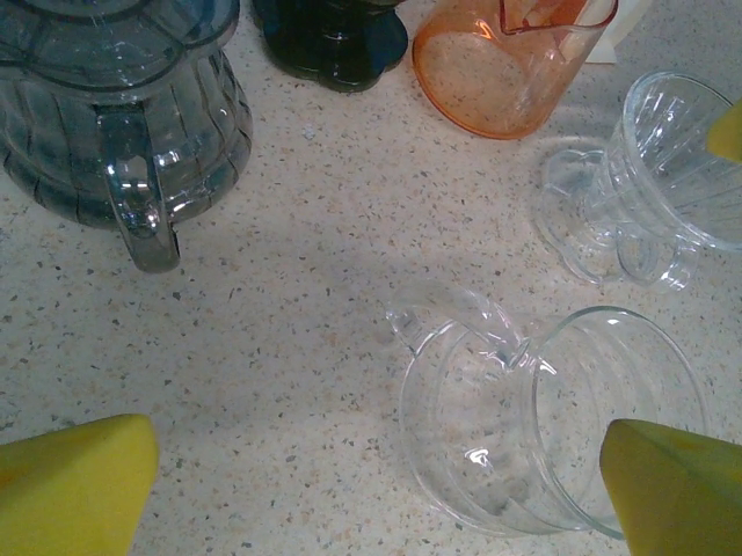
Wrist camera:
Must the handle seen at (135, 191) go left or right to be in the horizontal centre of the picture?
Right.
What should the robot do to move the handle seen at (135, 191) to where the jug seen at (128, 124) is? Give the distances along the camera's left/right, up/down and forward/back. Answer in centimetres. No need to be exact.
0 centimeters to the left; 2 centimeters up; 0 centimeters back.
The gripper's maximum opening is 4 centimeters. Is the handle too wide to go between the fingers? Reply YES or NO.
NO.
